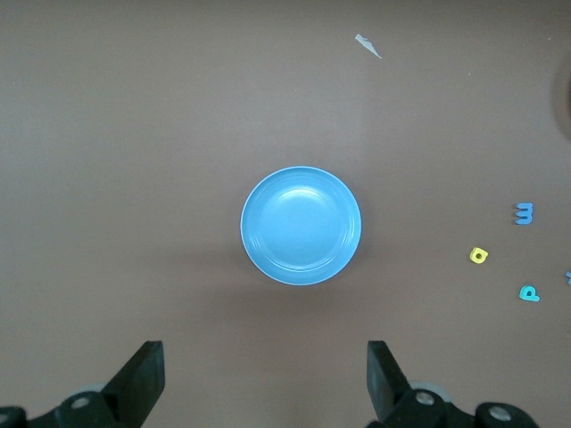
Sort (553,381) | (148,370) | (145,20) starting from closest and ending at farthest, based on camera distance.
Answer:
(148,370) → (145,20) → (553,381)

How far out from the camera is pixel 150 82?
1.833 ft

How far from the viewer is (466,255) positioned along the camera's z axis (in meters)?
0.598

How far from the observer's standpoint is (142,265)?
1.948 feet

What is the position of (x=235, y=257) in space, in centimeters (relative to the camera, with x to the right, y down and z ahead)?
(-9.0, 6.7, 59.4)

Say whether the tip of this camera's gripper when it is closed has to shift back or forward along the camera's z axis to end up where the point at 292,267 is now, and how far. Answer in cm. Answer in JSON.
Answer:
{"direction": "forward", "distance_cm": 42.2}

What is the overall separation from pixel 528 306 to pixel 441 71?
437 millimetres

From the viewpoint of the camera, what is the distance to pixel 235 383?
621mm

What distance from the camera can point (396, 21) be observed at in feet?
1.812

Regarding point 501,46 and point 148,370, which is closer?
point 148,370

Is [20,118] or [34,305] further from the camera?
[34,305]

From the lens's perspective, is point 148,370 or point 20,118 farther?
point 20,118

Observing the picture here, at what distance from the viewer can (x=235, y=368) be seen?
61.8cm

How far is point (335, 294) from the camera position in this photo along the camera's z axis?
1.979 feet

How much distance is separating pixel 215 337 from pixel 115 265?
0.214 metres

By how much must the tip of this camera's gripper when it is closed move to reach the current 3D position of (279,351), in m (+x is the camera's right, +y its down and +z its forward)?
(-0.005, 0.176, 0.450)

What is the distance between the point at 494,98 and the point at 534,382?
0.513 metres

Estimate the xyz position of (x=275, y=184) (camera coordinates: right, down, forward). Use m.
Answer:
(-0.021, -0.055, 0.566)

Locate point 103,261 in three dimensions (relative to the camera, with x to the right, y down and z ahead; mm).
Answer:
(-318, 76, 593)

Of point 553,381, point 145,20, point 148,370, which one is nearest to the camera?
point 148,370

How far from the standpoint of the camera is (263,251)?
1.907 ft

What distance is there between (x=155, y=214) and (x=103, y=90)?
217 mm

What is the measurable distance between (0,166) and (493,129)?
2.711 feet

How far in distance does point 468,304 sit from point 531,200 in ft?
0.686

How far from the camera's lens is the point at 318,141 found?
1.879ft

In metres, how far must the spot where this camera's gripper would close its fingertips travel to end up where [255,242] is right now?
0.415

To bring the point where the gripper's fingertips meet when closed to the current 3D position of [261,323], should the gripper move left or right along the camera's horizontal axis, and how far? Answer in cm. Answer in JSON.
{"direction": "left", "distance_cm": 3.6}
